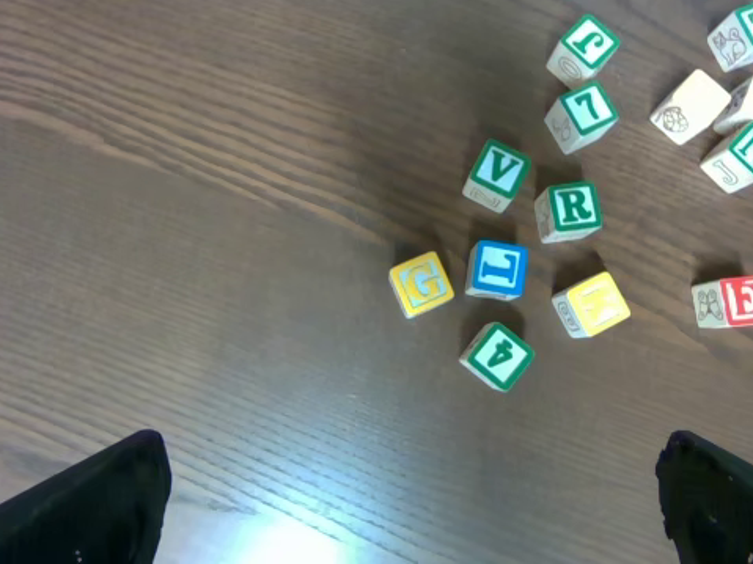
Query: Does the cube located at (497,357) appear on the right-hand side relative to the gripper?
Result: Yep.
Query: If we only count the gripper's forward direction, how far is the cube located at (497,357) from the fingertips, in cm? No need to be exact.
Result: 18 cm.
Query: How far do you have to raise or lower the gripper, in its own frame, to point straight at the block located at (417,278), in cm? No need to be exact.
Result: Down 6 cm.
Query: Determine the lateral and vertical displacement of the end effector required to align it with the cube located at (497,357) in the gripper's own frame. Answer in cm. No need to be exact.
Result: Right 5 cm / down 10 cm.
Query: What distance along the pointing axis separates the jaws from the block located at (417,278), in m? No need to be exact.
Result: 0.20 m.
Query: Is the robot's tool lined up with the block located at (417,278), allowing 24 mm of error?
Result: Nope.
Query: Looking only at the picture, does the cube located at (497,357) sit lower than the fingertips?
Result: Nope.
